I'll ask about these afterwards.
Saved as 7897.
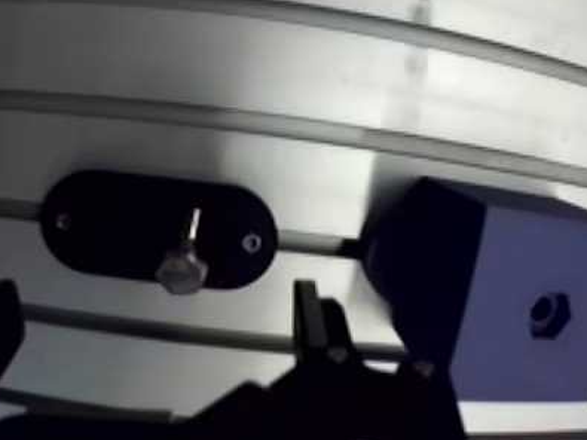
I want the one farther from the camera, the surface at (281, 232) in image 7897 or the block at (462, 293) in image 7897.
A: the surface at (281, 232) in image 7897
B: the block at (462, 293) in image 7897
A
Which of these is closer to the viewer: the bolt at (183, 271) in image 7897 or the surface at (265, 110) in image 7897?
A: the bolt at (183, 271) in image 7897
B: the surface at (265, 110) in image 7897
A
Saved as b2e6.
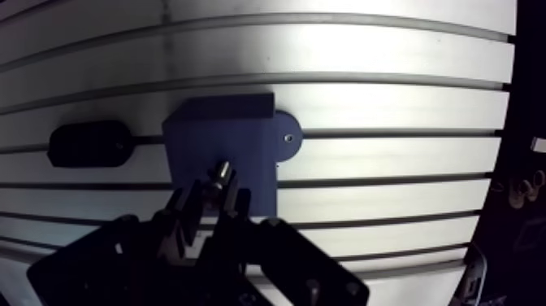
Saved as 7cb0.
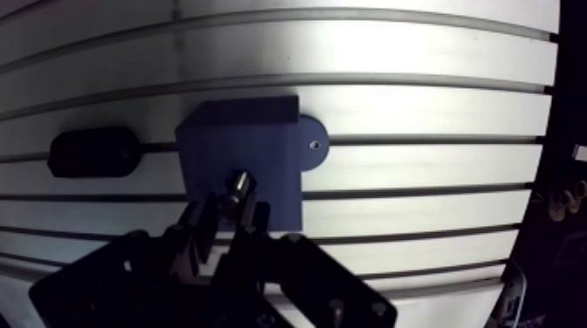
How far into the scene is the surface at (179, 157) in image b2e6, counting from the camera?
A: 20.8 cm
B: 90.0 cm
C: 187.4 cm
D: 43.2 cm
A
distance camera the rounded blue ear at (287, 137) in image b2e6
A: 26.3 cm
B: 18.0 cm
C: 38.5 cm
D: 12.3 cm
A
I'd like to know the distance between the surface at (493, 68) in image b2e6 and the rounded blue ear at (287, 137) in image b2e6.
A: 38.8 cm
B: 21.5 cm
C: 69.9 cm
B
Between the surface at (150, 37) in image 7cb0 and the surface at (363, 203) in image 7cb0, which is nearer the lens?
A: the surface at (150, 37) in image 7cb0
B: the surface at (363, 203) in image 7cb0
A
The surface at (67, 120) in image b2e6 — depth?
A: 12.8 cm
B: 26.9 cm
B
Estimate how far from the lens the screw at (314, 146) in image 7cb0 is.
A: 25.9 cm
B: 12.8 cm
A
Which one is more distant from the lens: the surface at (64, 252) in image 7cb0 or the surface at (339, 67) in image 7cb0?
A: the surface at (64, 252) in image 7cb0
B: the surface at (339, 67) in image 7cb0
A
